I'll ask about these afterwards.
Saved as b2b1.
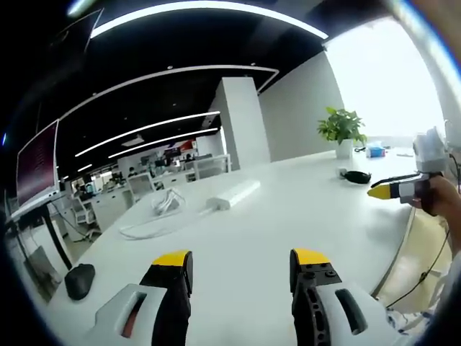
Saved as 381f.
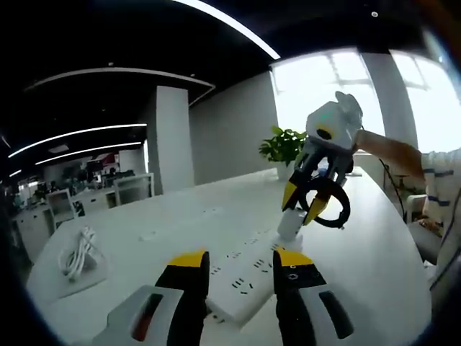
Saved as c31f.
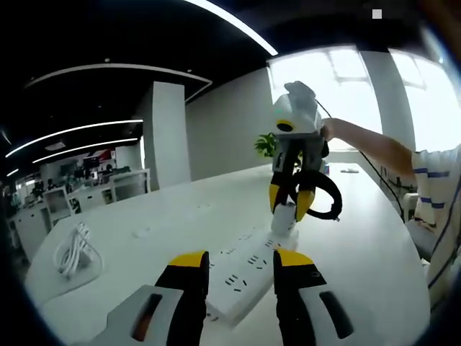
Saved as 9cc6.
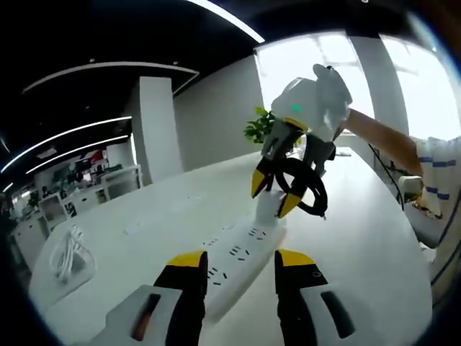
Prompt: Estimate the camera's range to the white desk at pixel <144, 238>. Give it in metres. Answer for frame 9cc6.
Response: 0.267 metres.

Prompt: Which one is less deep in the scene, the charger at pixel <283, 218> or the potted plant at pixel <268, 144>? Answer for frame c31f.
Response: The charger.

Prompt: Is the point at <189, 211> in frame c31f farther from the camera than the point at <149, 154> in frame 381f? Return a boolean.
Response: False

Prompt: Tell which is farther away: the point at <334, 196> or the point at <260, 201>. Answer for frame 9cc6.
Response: The point at <334, 196>.

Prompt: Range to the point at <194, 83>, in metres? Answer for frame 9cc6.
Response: 2.865 metres.

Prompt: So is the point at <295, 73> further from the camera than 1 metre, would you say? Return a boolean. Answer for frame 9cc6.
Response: True

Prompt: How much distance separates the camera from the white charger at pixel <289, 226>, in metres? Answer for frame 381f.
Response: 0.227 metres.

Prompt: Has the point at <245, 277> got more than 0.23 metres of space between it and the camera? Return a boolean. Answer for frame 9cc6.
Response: False

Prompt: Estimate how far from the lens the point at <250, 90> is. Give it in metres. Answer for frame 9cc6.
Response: 2.253 metres.

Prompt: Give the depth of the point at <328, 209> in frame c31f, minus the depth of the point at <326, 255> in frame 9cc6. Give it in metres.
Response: 0.198 metres.

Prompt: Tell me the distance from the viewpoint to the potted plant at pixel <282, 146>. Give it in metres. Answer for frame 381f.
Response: 0.883 metres.

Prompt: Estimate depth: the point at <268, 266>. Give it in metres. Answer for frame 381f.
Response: 0.173 metres.

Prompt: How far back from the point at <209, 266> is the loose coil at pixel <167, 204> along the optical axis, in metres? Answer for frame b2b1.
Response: 0.263 metres.

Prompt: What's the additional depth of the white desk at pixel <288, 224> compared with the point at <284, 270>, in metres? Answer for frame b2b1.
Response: 0.103 metres.

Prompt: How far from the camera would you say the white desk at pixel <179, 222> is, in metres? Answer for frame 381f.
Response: 0.419 metres.

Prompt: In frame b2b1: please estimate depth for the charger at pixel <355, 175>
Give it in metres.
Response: 0.351 metres.

